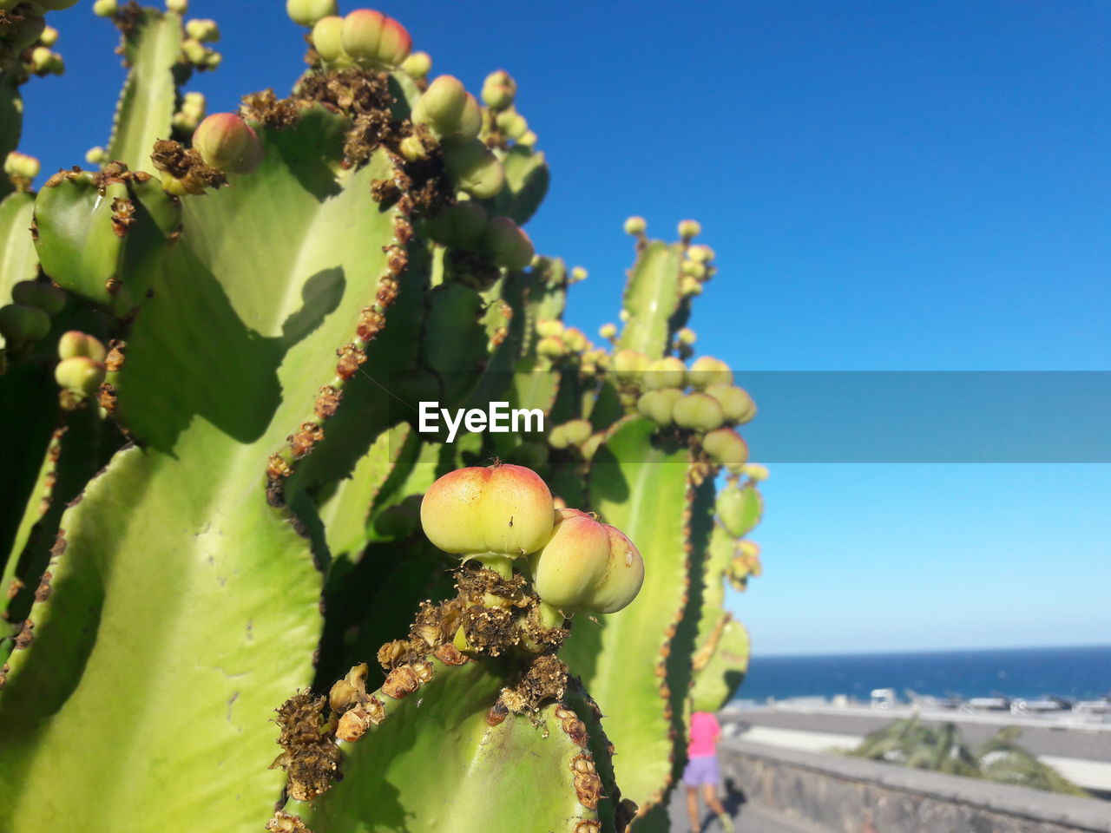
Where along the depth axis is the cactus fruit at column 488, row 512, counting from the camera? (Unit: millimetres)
Around 182mm.
